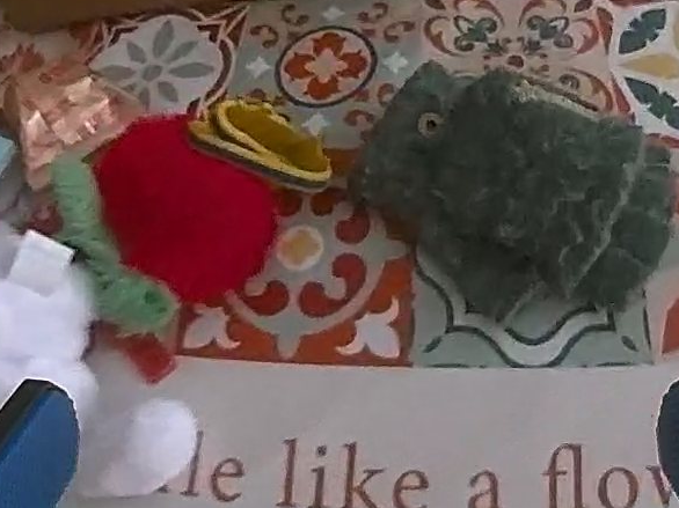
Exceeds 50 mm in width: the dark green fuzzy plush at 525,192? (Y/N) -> Y
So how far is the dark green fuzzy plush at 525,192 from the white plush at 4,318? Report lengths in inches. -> About 7.5 in
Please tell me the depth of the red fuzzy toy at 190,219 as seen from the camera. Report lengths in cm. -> About 25.4 cm
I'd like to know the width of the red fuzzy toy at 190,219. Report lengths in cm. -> About 5.3 cm
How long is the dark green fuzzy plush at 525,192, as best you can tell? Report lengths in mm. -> About 125 mm
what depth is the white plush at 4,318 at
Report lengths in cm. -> About 21.0 cm
